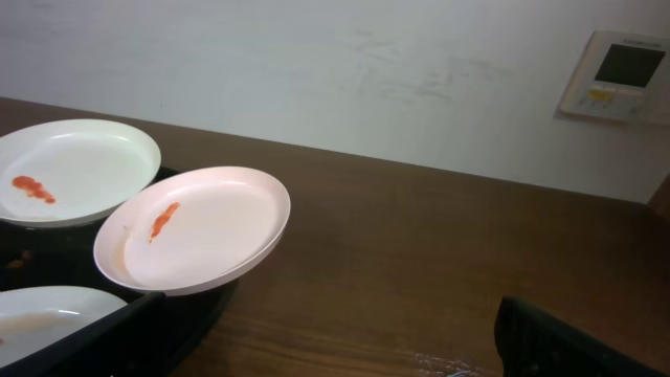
How far is the spot at (106, 286) from where the picture was taken?
=> 0.293 metres.
So how far away from us is the spot at (412, 194) in this picture?
=> 0.525 metres.
is the camera less than 0.3 metres away from the spot at (615, 139)
Answer yes or no.
=> No.
Camera distance of the spot at (262, 196)?
=> 0.390 metres.
Compute the depth of the spot at (214, 145) in camera coordinates.
=> 0.581 metres.
What's the z-distance of the spot at (26, 120) from the camera?
=> 0.561 metres.
For this image, determine the depth of the spot at (546, 48).
=> 0.521 metres.
